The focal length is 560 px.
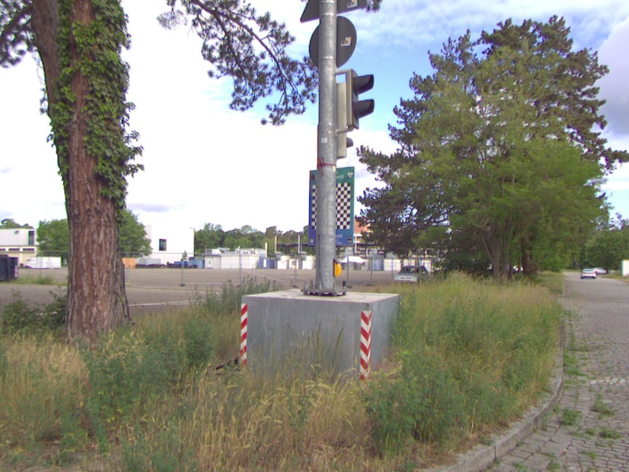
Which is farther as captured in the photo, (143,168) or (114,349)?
(143,168)

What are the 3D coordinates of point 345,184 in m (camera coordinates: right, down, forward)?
(0.34, -0.55, 6.31)

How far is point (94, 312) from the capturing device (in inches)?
273

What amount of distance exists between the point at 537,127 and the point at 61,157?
33850 millimetres

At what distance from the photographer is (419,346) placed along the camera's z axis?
6540 millimetres

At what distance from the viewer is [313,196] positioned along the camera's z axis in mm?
6593

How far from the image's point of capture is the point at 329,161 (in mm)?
6316

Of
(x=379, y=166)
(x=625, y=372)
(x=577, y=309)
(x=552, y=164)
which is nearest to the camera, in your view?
(x=625, y=372)

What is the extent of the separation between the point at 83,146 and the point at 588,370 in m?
8.15

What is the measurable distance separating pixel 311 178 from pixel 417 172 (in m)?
30.5

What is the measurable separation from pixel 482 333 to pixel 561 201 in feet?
84.5

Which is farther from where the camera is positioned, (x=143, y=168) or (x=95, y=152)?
(x=143, y=168)

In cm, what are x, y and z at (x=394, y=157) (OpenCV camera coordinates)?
(623, -597, 4579)

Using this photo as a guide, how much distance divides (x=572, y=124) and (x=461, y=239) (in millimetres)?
14223

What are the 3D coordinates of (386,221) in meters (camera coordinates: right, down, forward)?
(5.23, -0.97, 42.03)

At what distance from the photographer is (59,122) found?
682cm

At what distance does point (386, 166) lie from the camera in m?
44.9

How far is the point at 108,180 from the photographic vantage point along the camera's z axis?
6970 mm

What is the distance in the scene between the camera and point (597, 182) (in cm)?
3165

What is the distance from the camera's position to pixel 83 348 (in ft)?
22.5

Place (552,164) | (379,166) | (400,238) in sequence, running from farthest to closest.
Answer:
(379,166) > (400,238) > (552,164)

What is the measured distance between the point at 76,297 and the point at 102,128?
2.12 m

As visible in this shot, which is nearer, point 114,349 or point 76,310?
point 114,349
